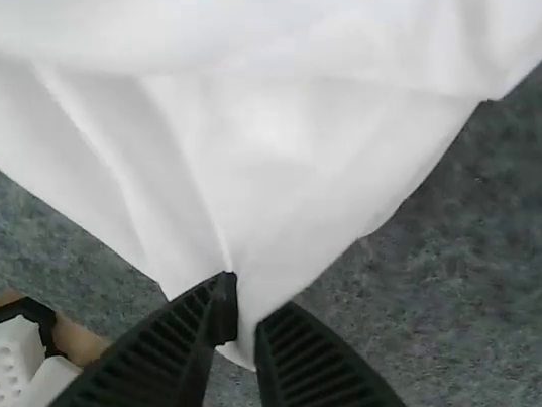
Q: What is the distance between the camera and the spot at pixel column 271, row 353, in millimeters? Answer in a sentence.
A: From where the picture was taken, the spot at pixel column 271, row 353 is about 100 mm away.
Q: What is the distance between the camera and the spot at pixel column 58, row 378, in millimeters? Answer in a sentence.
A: From where the picture was taken, the spot at pixel column 58, row 378 is about 204 mm away.
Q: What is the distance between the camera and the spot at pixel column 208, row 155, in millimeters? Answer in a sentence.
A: From where the picture was taken, the spot at pixel column 208, row 155 is about 149 mm away.
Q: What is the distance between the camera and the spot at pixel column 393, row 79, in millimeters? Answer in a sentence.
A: From where the picture was taken, the spot at pixel column 393, row 79 is about 133 mm away.
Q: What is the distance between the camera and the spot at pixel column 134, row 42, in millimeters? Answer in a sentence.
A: From where the picture was taken, the spot at pixel column 134, row 42 is about 133 mm away.
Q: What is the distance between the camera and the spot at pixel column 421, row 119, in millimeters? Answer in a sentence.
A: From where the picture was taken, the spot at pixel column 421, row 119 is about 137 mm away.
